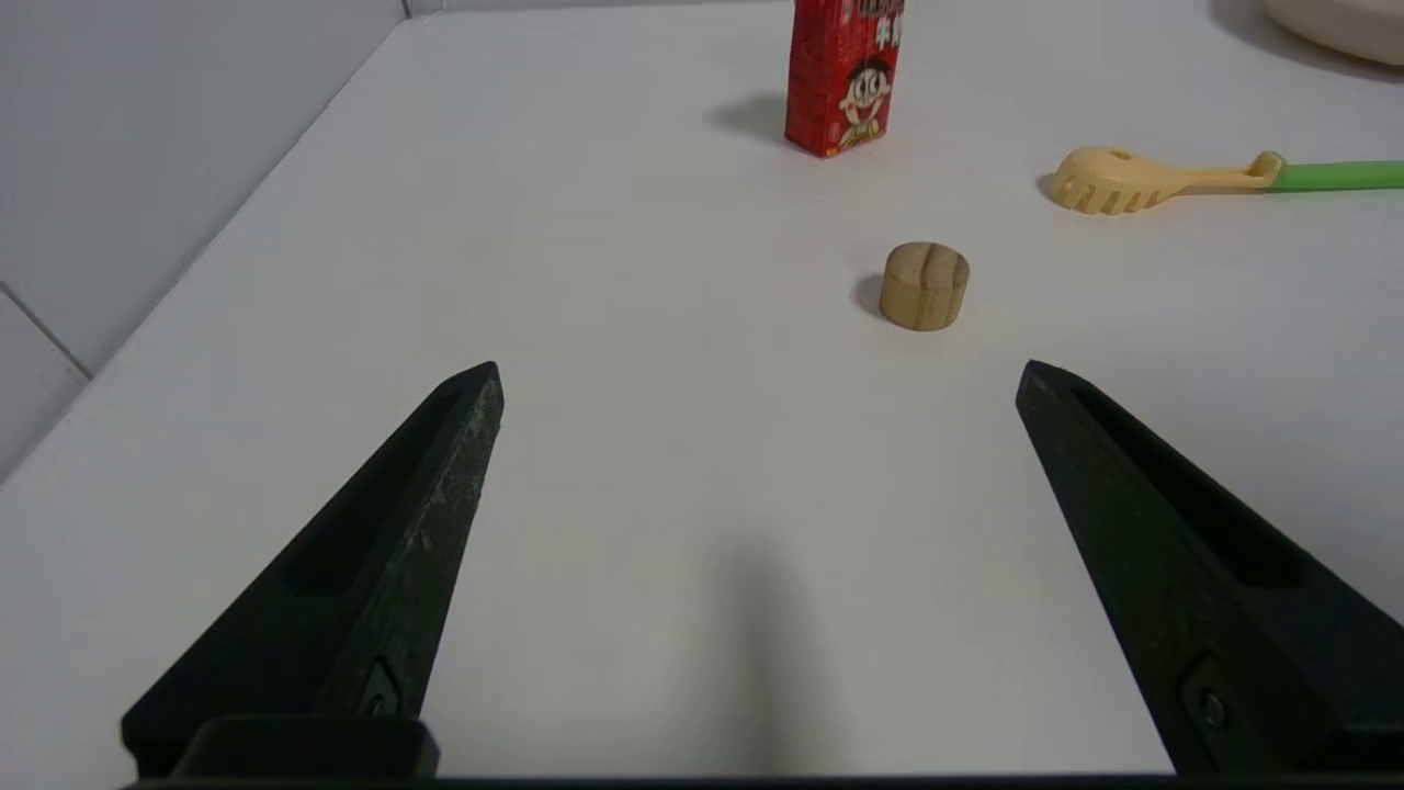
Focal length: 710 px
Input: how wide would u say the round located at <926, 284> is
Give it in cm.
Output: 3.1 cm
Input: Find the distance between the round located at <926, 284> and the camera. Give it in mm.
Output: 263 mm
